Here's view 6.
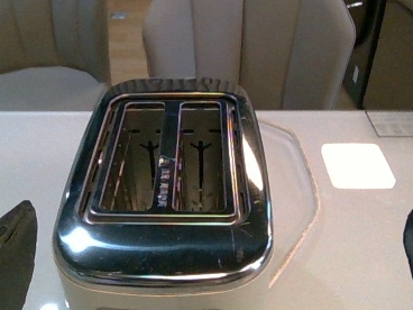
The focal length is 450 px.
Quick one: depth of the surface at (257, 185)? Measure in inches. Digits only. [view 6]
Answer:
13.2
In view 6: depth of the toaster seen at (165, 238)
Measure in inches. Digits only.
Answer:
11.5
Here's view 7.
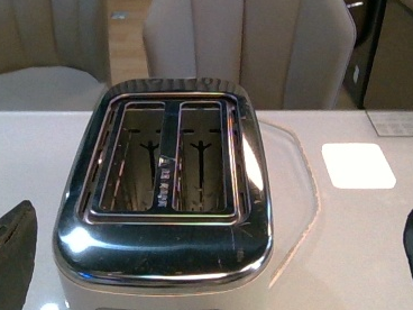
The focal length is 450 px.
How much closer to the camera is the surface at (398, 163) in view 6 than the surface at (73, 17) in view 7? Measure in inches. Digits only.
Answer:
25.8
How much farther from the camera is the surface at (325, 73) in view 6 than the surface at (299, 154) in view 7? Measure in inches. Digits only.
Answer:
15.1
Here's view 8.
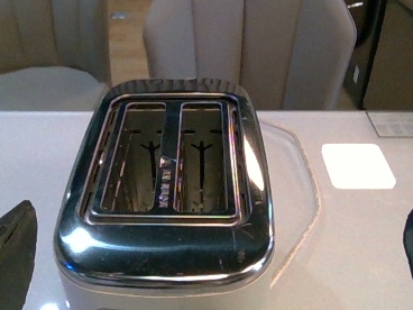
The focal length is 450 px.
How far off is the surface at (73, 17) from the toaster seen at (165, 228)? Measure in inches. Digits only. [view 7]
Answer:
46.7
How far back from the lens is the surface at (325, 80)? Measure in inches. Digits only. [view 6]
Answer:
41.9
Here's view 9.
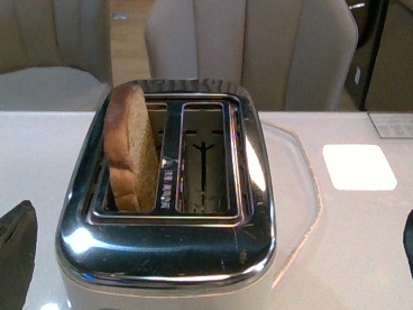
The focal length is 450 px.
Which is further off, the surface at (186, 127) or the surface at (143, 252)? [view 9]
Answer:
surface at (186, 127)
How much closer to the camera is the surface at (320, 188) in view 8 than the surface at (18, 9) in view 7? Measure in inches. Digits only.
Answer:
28.5
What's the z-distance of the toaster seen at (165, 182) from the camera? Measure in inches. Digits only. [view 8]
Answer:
13.2
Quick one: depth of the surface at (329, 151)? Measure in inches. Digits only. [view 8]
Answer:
26.9
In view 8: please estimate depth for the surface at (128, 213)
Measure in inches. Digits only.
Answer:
12.2
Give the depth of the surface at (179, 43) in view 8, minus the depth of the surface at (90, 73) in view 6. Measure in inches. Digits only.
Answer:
-13.2
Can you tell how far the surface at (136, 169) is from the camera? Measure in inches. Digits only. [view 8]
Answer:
14.9
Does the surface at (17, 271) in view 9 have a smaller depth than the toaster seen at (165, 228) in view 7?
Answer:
yes
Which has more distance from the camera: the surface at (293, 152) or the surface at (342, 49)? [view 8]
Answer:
surface at (342, 49)
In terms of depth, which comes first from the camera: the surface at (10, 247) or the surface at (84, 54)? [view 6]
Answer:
surface at (10, 247)
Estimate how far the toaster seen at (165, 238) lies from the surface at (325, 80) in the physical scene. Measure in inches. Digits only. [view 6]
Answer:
34.0
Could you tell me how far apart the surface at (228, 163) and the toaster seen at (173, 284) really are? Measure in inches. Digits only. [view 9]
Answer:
4.5
